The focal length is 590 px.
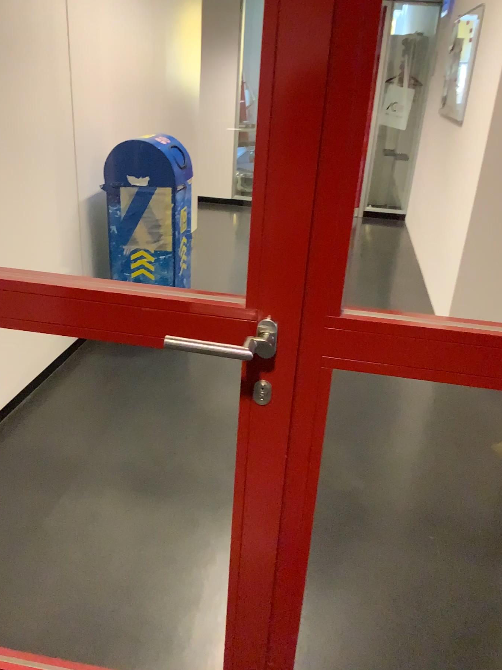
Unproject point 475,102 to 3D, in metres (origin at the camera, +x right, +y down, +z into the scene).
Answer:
(1.31, -1.35, 3.46)

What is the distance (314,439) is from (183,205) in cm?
228

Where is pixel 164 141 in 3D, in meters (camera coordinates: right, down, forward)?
(-0.46, -1.03, 3.15)

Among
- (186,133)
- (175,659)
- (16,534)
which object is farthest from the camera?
(186,133)

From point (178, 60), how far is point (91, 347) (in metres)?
2.42

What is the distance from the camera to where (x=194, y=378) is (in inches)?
120

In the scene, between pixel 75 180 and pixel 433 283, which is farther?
pixel 433 283

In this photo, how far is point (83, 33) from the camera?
284 centimetres

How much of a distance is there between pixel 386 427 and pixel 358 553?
821 millimetres

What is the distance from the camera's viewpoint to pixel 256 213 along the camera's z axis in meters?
0.89

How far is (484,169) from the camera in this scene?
3.39m

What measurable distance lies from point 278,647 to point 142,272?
7.50ft

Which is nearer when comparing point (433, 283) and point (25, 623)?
point (25, 623)

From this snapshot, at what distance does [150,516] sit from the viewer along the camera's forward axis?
81.5 inches

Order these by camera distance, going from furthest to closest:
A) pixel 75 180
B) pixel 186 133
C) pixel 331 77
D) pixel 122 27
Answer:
pixel 186 133, pixel 122 27, pixel 75 180, pixel 331 77

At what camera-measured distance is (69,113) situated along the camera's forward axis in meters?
2.81

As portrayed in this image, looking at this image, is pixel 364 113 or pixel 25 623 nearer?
pixel 364 113

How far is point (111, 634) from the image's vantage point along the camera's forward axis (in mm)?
1628

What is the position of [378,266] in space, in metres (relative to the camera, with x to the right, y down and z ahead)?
(0.45, -0.24, 2.09)

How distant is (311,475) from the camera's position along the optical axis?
1.07 m

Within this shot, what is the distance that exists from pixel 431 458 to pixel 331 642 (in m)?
1.06

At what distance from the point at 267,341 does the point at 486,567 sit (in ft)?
4.81

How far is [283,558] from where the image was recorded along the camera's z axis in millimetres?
1143
